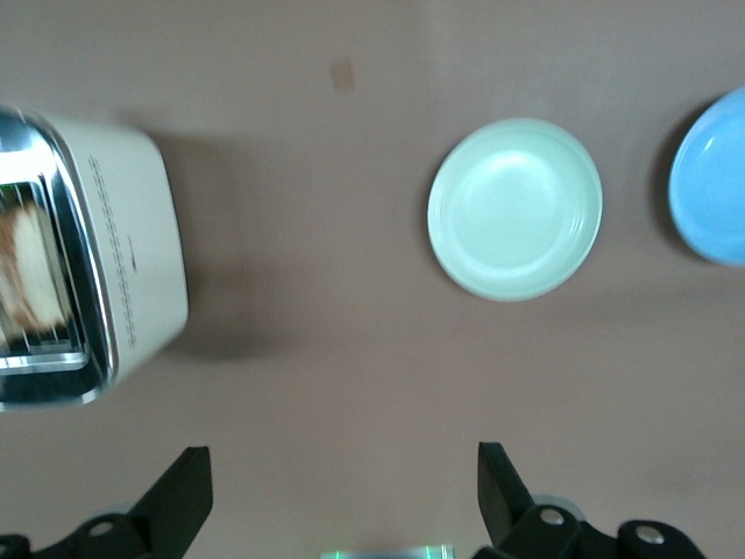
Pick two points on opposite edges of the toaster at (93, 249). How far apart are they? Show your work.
Actual span ≈ 24.7 cm
Opposite edges: (93, 124), (93, 398)
Span in pixels = 398 − 124 = 274 px
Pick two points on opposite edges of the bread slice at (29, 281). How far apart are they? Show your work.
Actual span ≈ 10.2 cm
Opposite edges: (13, 209), (41, 331)
Span in pixels = √((41 − 13)² + (331 − 209)²) = 125 px
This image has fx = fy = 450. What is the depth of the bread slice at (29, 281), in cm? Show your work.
Distance = focal length × actual span / span in pixels = 450 × 10.2 / 125 = 36.7 cm
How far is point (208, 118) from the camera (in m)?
0.506
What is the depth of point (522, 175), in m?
0.519
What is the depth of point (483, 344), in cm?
57.5
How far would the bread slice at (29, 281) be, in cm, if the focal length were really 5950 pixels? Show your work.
Distance = focal length × actual span / span in pixels = 5950 × 10.2 / 125 = 485.5 cm
